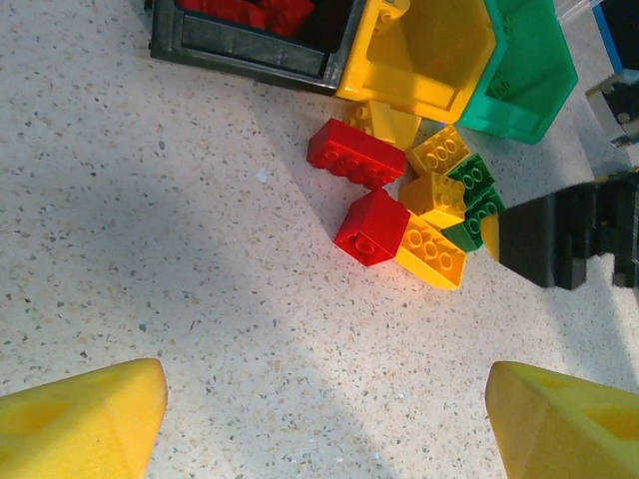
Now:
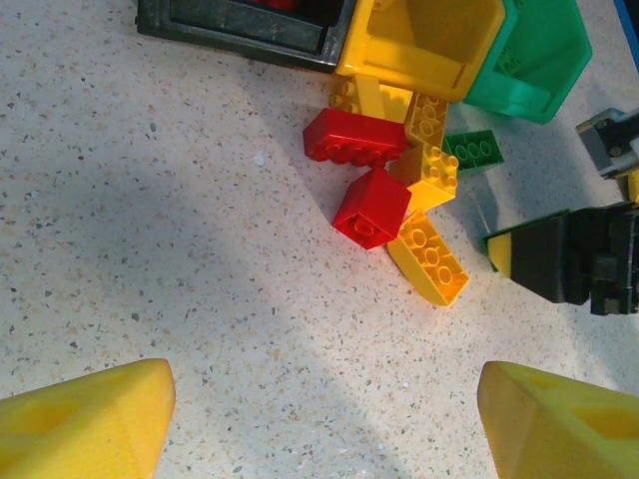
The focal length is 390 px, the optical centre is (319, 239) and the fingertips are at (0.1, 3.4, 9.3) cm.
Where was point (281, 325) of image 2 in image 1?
[281, 337]
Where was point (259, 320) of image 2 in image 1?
[260, 332]
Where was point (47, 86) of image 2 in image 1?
[63, 105]
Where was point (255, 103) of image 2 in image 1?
[258, 122]
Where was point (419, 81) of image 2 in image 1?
[415, 103]
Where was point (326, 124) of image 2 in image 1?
[324, 134]
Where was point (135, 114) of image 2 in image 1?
[145, 132]
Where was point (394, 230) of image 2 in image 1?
[394, 248]
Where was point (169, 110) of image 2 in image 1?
[177, 129]
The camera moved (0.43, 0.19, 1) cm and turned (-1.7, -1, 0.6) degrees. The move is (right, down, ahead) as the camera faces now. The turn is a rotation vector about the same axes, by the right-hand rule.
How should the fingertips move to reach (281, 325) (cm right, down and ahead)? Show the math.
In image 1: (281, 337)
Lens distortion: small
With the camera's turn undone = (281, 337) rotated by (1.7, 1, -0.6) degrees = (289, 325)
Shift in x = 289 - 281 = 8 px, too small to triangulate
Estimated depth ≈ 22.5 cm
Right of the camera = (x - centre x) · depth / focal length = (281 - 319) · 22.5 / 390 = -2.2 cm
Down from the camera = (y - centre y) · depth / focal length = (325 - 239) · 22.5 / 390 = 5.0 cm
From the fingertips = (right, down, depth) - fingertips = (-2.2, 5.0, 22.5) - (0.1, 3.4, 9.3) = (-2.3, 1.6, 13.2) cm
Between the fingers? no
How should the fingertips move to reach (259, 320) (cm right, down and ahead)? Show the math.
In image 1: (260, 332)
Lens distortion: small
With the camera's turn undone = (260, 332) rotated by (1.7, 1, -0.6) degrees = (268, 320)
Shift in x = 268 - 259 = 9 px, too small to triangulate
Estimated depth ≈ 22.0 cm
Right of the camera = (x - centre x) · depth / focal length = (259 - 319) · 22.0 / 390 = -3.4 cm
Down from the camera = (y - centre y) · depth / focal length = (320 - 239) · 22.0 / 390 = 4.6 cm
From the fingertips = (right, down, depth) - fingertips = (-3.4, 4.6, 22.0) - (0.1, 3.4, 9.3) = (-3.5, 1.2, 12.7) cm
Between the fingers? no
